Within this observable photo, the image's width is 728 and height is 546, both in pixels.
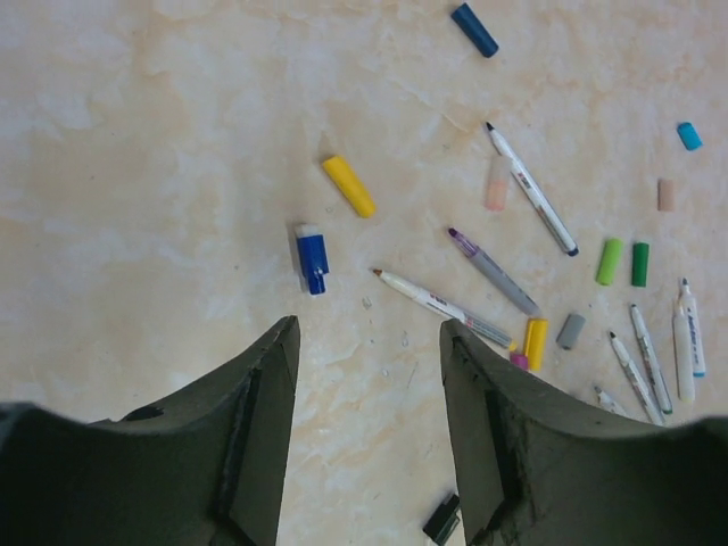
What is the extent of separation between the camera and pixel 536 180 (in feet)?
1.15

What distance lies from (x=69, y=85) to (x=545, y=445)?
9.36 inches

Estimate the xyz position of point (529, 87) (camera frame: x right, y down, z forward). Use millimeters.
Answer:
(125, -146, 345)

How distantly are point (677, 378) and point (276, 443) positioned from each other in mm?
500

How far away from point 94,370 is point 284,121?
16.0cm

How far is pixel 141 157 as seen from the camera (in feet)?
0.70

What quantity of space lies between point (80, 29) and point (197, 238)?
10.7cm

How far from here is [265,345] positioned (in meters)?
0.12

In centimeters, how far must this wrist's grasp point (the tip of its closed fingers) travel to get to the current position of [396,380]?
15.1

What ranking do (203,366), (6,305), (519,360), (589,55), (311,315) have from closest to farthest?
(6,305), (203,366), (311,315), (519,360), (589,55)

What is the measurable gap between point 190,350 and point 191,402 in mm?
159

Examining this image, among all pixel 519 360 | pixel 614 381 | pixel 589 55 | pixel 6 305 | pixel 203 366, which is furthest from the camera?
pixel 614 381

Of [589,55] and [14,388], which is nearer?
[14,388]

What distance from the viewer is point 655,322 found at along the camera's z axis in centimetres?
44.3

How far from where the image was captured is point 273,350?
0.369 ft

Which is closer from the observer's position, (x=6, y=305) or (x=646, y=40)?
(x=6, y=305)

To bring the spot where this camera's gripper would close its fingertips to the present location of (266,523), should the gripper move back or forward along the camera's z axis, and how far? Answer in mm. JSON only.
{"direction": "back", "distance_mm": 45}

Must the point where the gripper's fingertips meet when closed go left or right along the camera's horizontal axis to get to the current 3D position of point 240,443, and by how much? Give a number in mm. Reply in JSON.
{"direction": "left", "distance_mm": 25}

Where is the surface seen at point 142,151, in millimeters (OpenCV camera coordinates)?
(-110, -59, 214)

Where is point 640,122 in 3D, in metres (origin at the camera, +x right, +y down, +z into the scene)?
(0.260, -0.145, 0.422)

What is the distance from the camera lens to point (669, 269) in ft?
1.49

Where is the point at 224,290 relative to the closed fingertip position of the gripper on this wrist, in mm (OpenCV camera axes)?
(-78, -10, 86)

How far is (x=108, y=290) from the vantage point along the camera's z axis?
0.21m

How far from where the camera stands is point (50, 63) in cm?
19.6

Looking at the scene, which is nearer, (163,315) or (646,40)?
(163,315)

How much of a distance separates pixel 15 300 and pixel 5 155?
63 mm

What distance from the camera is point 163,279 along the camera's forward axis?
220 millimetres
